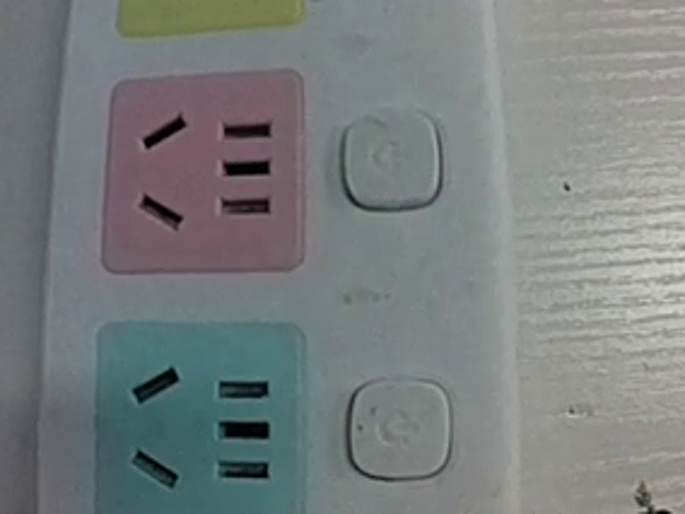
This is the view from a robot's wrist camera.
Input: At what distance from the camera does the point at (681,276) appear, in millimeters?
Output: roughly 151 mm
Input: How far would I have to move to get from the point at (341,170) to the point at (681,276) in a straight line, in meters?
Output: roughly 0.071 m
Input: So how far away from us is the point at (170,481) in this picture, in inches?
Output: roughly 5.0 in
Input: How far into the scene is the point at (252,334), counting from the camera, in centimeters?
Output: roughly 12.7 cm
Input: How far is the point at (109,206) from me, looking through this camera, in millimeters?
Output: roughly 133 mm
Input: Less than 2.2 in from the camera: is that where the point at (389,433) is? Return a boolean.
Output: false
